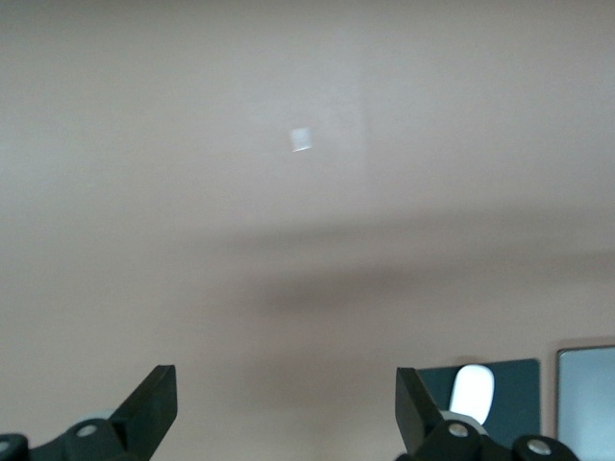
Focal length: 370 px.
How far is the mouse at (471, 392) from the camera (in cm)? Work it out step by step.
Physical size ≈ 6.3 cm
Edge pixels: (452, 388), (492, 397)
Apparent size = √((492 - 452)² + (397 - 388)²) = 41 px
Distance from the camera = focal length · physical size / apparent size = 370 · 6.3 / 41 = 56.9 cm
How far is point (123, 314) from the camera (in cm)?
59.9
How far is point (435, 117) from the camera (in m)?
0.522
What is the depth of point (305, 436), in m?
0.628
